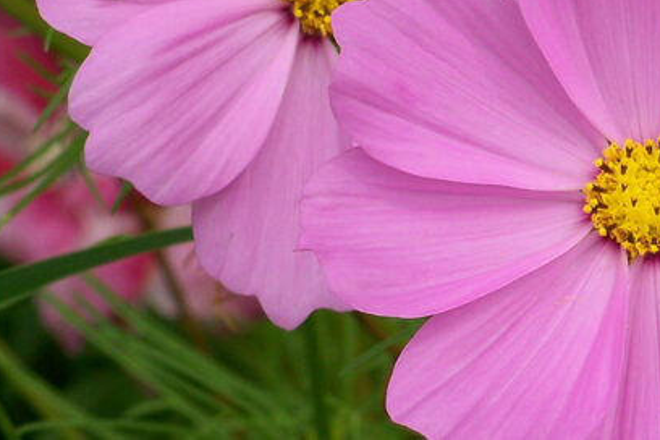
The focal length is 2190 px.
Query: Guess the length of the pink petal at (x=274, y=198). I need it in meters.
Result: Approximately 0.031 metres.
Query: What's the 3D distance the pink petal at (x=274, y=198) to the yellow disc floret at (x=647, y=196) in meters?
Result: Approximately 0.043 metres.
